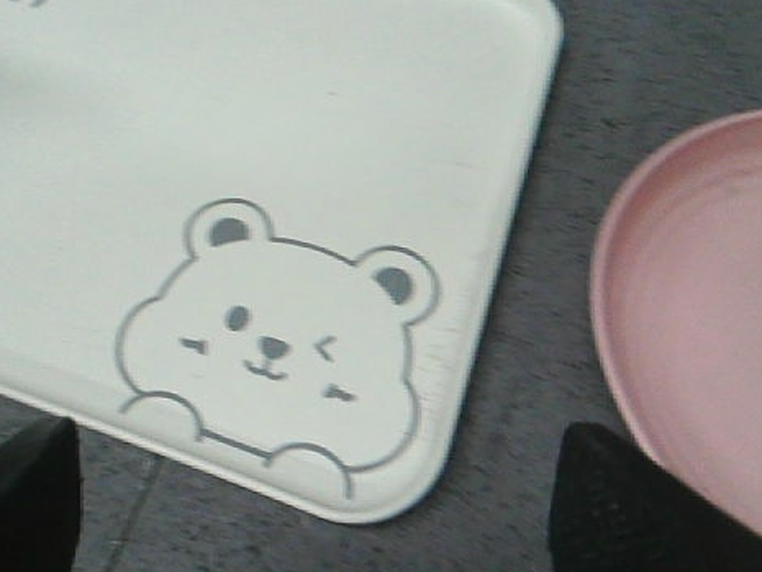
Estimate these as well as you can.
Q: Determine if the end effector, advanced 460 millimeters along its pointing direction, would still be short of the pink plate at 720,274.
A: No
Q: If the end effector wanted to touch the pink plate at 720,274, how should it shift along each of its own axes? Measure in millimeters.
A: 153 millimeters right; 40 millimeters down; 189 millimeters forward
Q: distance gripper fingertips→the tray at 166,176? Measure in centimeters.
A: 24.3 centimeters
